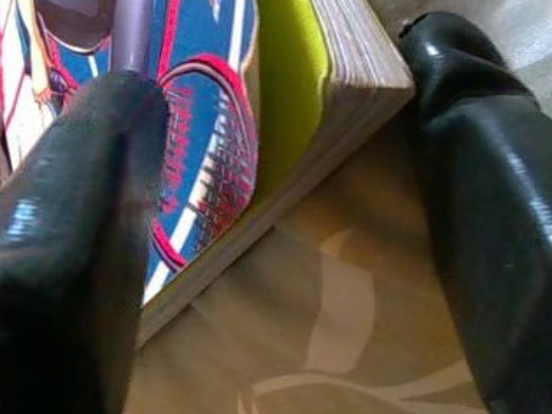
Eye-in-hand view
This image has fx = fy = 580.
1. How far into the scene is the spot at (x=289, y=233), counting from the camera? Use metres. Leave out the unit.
0.106
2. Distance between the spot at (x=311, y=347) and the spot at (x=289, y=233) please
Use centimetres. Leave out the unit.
2.7
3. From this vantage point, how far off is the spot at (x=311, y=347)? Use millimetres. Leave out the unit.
119
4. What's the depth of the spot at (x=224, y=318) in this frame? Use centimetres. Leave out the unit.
12.9
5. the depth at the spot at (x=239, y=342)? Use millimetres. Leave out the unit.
132
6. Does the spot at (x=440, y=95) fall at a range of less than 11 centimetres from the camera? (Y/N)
Y
